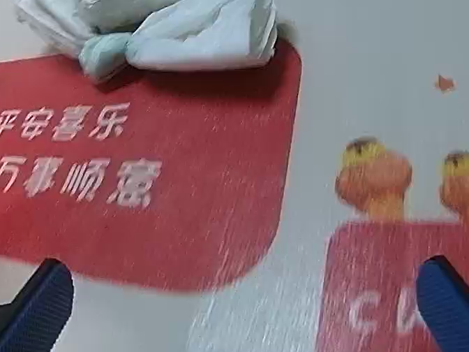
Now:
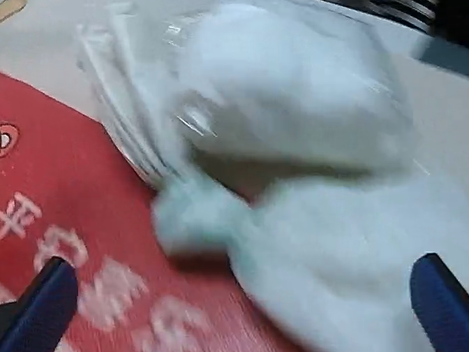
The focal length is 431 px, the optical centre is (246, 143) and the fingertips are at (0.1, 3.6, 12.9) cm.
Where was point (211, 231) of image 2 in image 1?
[112, 49]
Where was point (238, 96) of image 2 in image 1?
out of view
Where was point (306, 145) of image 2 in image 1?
out of view
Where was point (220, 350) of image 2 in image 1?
[140, 110]
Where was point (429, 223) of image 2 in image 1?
out of view
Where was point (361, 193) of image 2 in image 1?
out of view
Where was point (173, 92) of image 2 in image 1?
[74, 0]
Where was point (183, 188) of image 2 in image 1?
[93, 39]
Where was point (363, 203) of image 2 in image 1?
out of view
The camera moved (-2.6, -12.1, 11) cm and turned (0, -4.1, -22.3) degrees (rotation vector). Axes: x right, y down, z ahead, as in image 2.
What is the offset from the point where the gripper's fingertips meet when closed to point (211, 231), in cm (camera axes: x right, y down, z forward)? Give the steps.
Match in image 1: (112, 49)
Lens distortion: small
Without the rotation = (112, 49) rotated by (0, 4.1, 22.3) degrees = (189, 13)
Disparity in y = 13 - 231 = -218 px
Pixels from centre = 13 - 143 = -130 px
Depth = (focal length × move down - pixels from centre × move ahead) / disparity = (431 × (-12.1) - (-130) × 11) / (-218) = (-5215.1 - (-1430)) / (-218) = -3785.1 / (-218) = 17.4 cm
Right of the camera = (x - centre x) × depth / focal length = (211 - 246) × 17.4 / 431 = -1.4 cm
Down from the camera = (y - centre y) × depth / focal length = (231 - 143) × 17.4 / 431 = 3.6 cm
From the fingertips = (right, down, depth) - fingertips = (-1.4, 3.6, 17.4) - (0.1, 3.6, 12.9) = (-1.5, 0.0, 4.5) cm
Would the fingertips close on that exact spot? no
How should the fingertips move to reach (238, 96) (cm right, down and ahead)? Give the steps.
Match in image 1: out of view, so can't triangulate
Depth ≈ 17.0 cm
Right of the camera = (x - centre x) × depth / focal length = (238 - 246) × 17.0 / 431 = -0.3 cm
Down from the camera = (y - centre y) × depth / focal length = (96 - 143) × 17.0 / 431 = -1.9 cm
From the fingertips = (right, down, depth) - fingertips = (-0.3, -1.9, 17.0) - (0.1, 3.6, 12.9) = (-0.4, -5.5, 4.1) cm
Would the fingertips close on that exact spot? no
